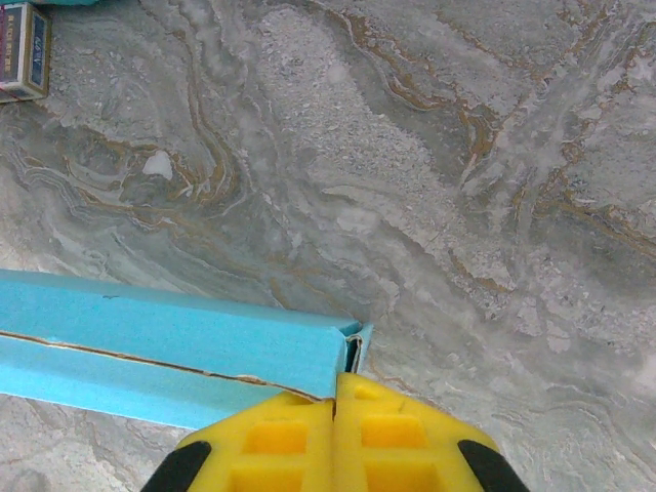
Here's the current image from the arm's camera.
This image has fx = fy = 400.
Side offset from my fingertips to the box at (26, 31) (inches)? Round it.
left by 8 inches
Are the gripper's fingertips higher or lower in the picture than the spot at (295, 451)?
higher
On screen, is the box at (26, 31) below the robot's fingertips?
no
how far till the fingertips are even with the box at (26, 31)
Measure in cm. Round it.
about 23 centimeters
